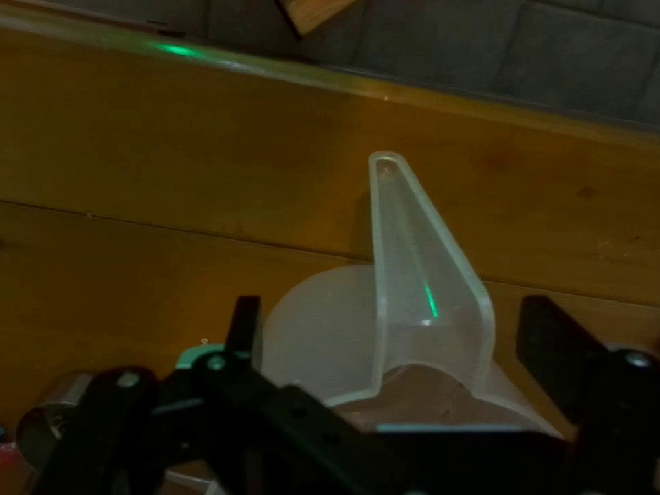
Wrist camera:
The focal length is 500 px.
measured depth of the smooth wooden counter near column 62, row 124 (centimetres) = 23.2
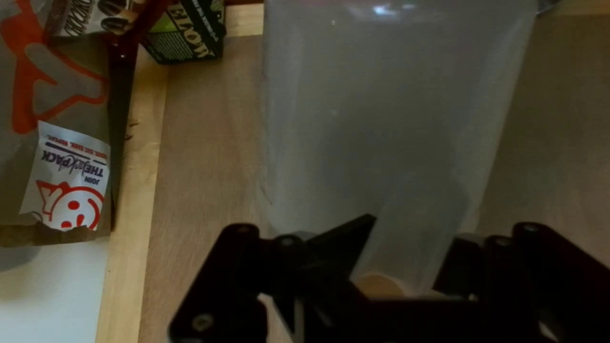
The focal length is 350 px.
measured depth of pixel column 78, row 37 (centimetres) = 30.5
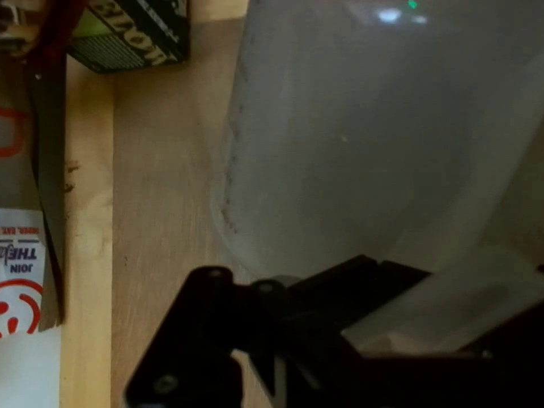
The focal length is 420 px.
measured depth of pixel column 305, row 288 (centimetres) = 13.6
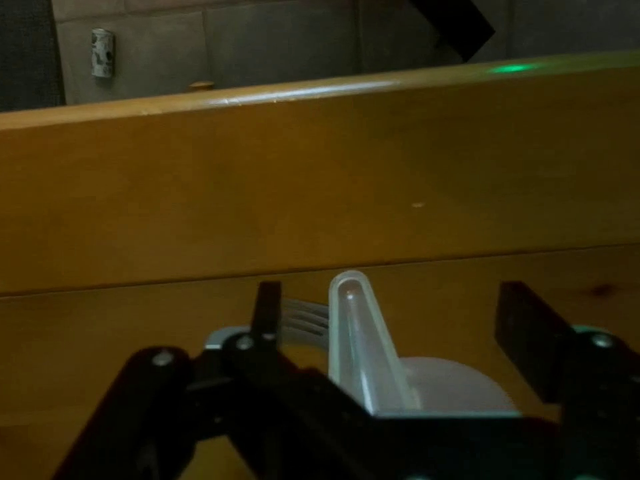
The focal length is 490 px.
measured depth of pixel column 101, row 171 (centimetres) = 22.3
